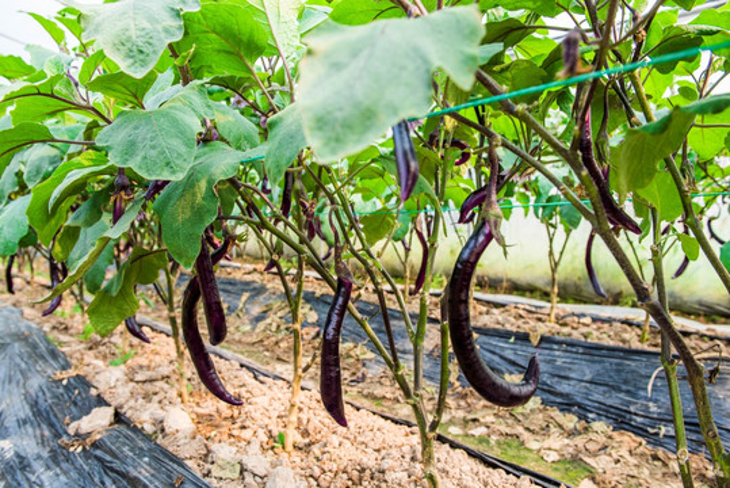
Input: Depth to the long purple eggplant at [466, 332], please.
Output: 814 mm
Input: Longest visible extent of the large green leaf at [381, 75]?
Output: 188 mm
Input: From the camera, how far is the large green leaf at [381, 75]?
Output: 565 mm
